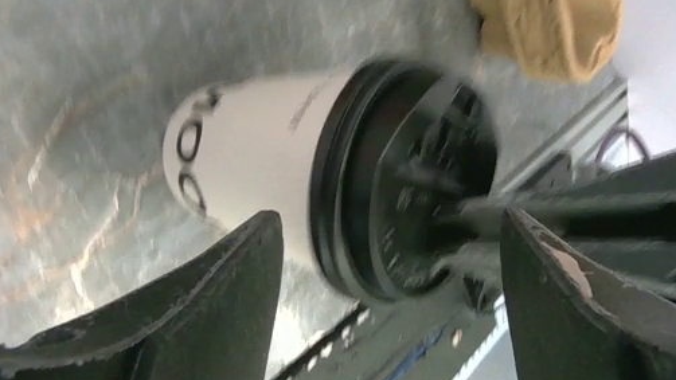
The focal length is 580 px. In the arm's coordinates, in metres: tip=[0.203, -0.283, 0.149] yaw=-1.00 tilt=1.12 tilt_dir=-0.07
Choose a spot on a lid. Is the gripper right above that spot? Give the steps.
Lid: pixel (394, 184)
Where the gripper would land: (289, 207)
Error right in the picture: about 0.025 m
Error up in the picture: about 0.005 m
Picture right, in the arm's axes = (cos(yaw), sin(yaw)) = (cos(-1.00), sin(-1.00)) = (0.540, -0.841)
Picture up, in the arm's axes = (-sin(yaw), cos(yaw)) = (0.841, 0.540)
Move = error right * picture right + error up * picture up = 0.025 * (0.540, -0.841) + 0.005 * (0.841, 0.540) = (0.018, -0.018) m
Goal = tip + move = (0.203, -0.283) + (0.018, -0.018) = (0.221, -0.301) m
Distance to move = sqrt(0.018^2 + (-0.018)^2) = 0.025 m
Lined up (within 0.02 m)? 0.025 >= 0.02, so no
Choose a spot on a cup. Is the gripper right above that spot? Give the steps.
Cup: pixel (253, 149)
Where the gripper would land: (289, 207)
Error right in the picture: about 0.009 m, after correcting for the viewing angle (in raw pixels, the point is left of the landing spot)
Error up in the picture: about 0.016 m
Picture right, in the arm's axes = (cos(yaw), sin(yaw)) = (cos(-1.00), sin(-1.00)) = (0.540, -0.841)
Picture up, in the arm's axes = (-sin(yaw), cos(yaw)) = (0.841, 0.540)
Move = error right * picture right + error up * picture up = 0.009 * (0.540, -0.841) + 0.016 * (0.841, 0.540) = (0.018, 0.001) m
Goal = tip + move = (0.203, -0.283) + (0.018, 0.001) = (0.221, -0.282) m
Distance to move = sqrt(0.018^2 + 0.001^2) = 0.018 m
Lined up (within 0.02 m)? 0.018 < 0.02, so yes
